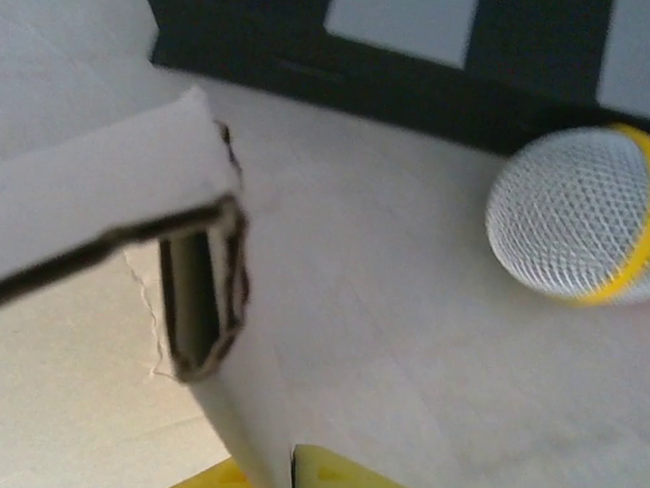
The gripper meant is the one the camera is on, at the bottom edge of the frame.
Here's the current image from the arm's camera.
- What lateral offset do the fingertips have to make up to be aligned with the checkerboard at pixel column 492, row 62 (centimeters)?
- right 5.9 centimeters
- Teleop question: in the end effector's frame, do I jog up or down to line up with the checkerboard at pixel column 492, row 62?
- up
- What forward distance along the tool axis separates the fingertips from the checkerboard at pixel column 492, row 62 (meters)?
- 0.088 meters
